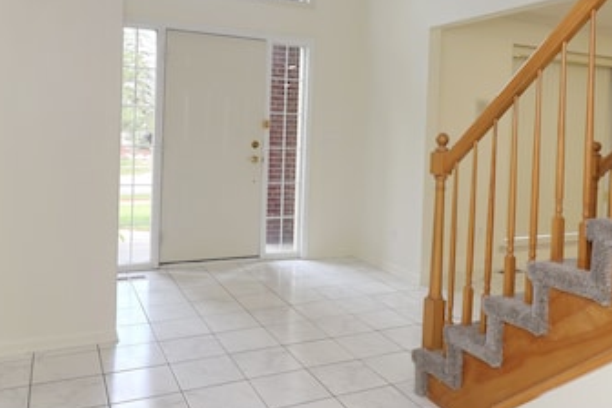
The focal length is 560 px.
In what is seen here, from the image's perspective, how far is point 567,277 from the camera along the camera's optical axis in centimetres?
181

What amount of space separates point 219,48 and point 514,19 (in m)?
2.42

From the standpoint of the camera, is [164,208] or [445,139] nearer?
[445,139]

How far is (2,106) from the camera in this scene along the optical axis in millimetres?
2732

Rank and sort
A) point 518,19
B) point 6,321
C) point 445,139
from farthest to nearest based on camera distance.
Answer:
point 518,19 → point 6,321 → point 445,139

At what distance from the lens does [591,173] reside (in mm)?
1951

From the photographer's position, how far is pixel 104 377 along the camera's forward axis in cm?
273

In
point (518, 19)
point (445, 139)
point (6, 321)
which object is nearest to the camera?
point (445, 139)

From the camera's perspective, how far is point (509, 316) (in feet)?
6.69

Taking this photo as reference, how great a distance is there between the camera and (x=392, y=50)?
458 cm

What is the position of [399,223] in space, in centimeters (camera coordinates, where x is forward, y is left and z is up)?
(462, -78, -14)

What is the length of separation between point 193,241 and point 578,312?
135 inches

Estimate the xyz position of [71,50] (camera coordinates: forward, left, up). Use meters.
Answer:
(2.82, 1.19, 0.79)

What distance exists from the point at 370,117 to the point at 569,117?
1749 millimetres

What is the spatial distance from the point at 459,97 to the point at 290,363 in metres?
2.54

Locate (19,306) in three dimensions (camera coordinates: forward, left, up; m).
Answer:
(2.92, 1.44, -0.50)

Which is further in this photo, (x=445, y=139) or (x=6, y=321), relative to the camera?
(x=6, y=321)

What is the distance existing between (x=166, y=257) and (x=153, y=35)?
1.80 meters

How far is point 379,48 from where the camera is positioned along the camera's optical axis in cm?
474

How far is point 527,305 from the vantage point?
204 cm

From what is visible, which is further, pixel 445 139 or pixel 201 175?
pixel 201 175

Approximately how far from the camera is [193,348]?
3096 mm

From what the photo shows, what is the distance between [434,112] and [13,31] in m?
2.88
